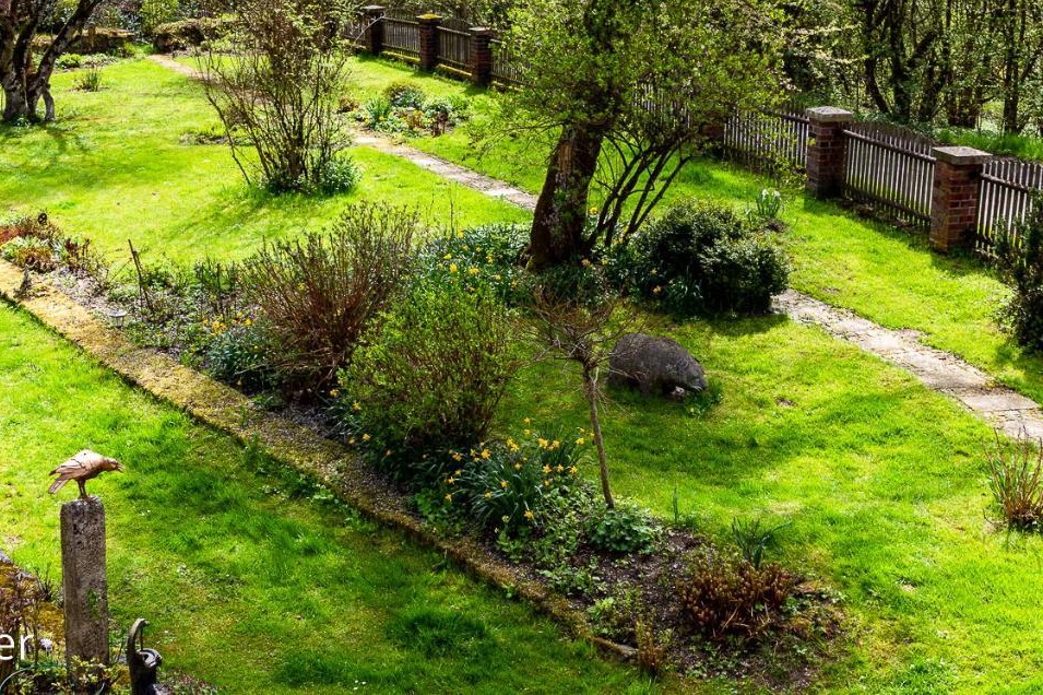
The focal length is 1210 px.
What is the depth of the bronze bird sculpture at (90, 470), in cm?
593.4
